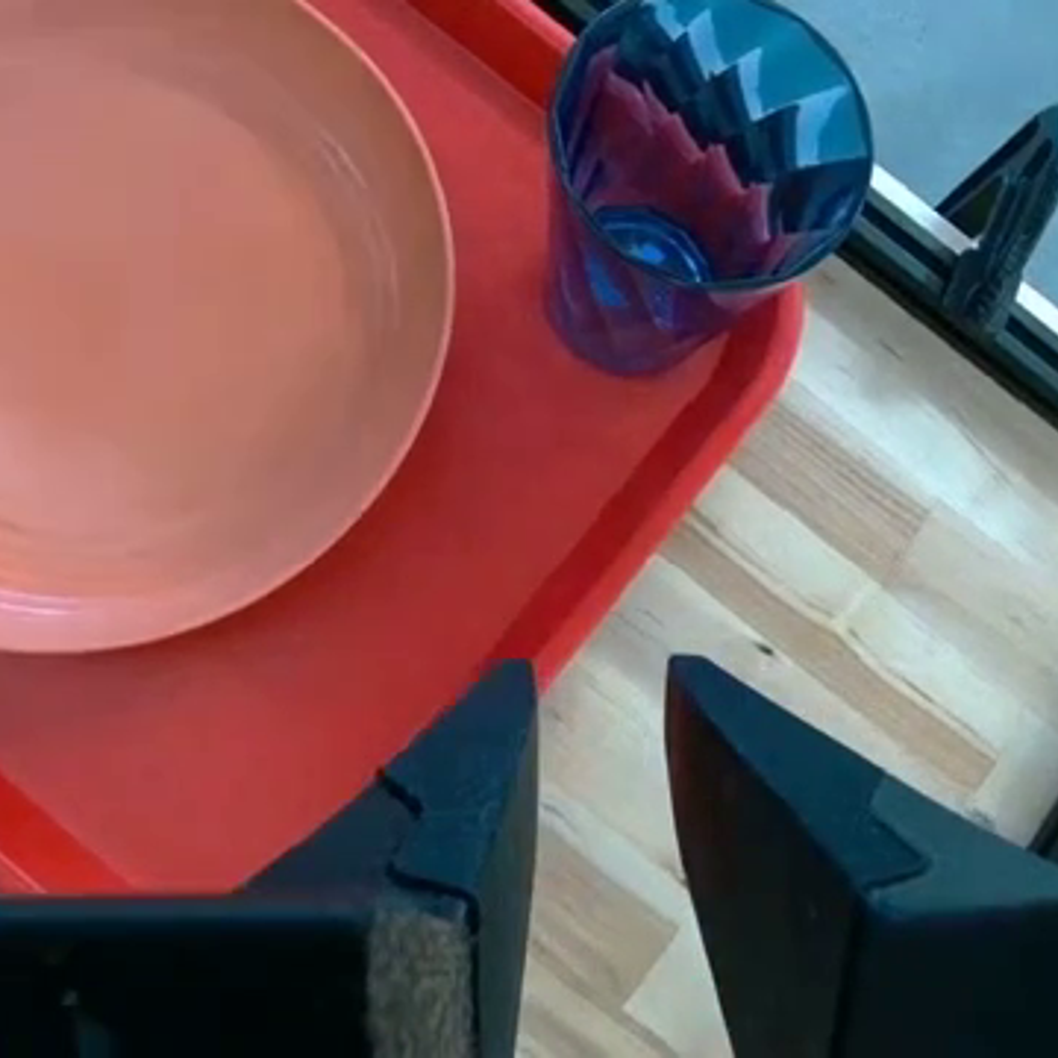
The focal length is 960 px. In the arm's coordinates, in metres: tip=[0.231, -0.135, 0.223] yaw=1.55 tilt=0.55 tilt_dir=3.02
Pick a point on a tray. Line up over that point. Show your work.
Tray: at (127, 768)
Spot straight below the gripper: (511, 704)
Error right in the picture: about -0.132 m
Error up in the picture: about -0.023 m
Picture right, in the arm's axes = (cos(yaw), sin(yaw)) = (cos(1.55), sin(1.55)) = (0.021, 1.000)
Picture up, in the arm's axes = (-sin(yaw), cos(yaw)) = (-1.000, 0.021)
Move = error right * picture right + error up * picture up = -0.132 * (0.021, 1.000) + (-0.023) * (-1.000, 0.021) = (0.020, -0.132) m
Target = tip + move = (0.231, -0.135) + (0.020, -0.132) = (0.251, -0.267) m
Distance to move = sqrt(0.020^2 + (-0.132)^2) = 0.134 m
Lined up already (within 0.02 m)? 0.134 >= 0.02, so no
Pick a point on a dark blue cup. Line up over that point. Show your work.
Dark blue cup: at (709, 116)
Spot straight below the gripper: (511, 704)
Error right in the picture: about 0.056 m
Error up in the picture: about 0.177 m
Picture right, in the arm's axes = (cos(yaw), sin(yaw)) = (cos(1.55), sin(1.55)) = (0.021, 1.000)
Picture up, in the arm's axes = (-sin(yaw), cos(yaw)) = (-1.000, 0.021)
Move = error right * picture right + error up * picture up = 0.056 * (0.021, 1.000) + 0.177 * (-1.000, 0.021) = (-0.176, 0.060) m
Target = tip + move = (0.231, -0.135) + (-0.176, 0.060) = (0.055, -0.075) m
Distance to move = sqrt((-0.176)^2 + 0.060^2) = 0.186 m
Lined up already (within 0.02 m)? 0.186 >= 0.02, so no
